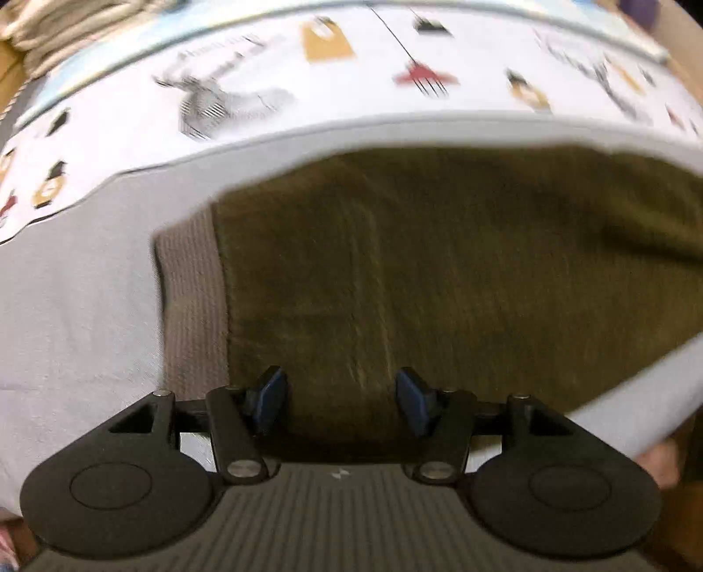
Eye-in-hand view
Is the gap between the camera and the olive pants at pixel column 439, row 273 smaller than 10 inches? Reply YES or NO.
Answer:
YES
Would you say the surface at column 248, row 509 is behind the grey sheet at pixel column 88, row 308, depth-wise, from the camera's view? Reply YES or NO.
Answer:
NO
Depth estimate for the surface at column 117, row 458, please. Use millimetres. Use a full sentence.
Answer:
The estimated depth of the surface at column 117, row 458 from the camera is 52 millimetres.
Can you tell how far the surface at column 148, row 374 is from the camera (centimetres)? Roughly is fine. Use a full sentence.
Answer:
In this image, the depth of the surface at column 148, row 374 is roughly 20 centimetres.
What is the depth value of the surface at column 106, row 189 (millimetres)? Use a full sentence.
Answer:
The depth of the surface at column 106, row 189 is 258 millimetres.
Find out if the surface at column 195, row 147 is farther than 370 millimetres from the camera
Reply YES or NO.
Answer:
NO
